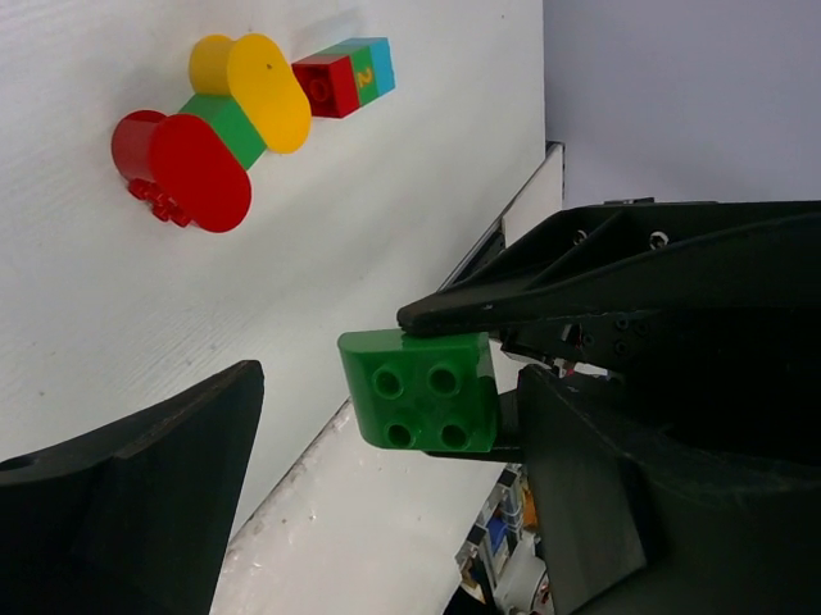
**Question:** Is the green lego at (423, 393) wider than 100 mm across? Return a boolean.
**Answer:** False

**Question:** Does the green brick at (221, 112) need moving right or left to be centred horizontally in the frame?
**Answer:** right

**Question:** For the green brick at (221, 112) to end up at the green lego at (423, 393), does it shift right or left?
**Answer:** right

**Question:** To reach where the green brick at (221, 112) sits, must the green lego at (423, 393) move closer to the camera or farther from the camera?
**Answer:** farther

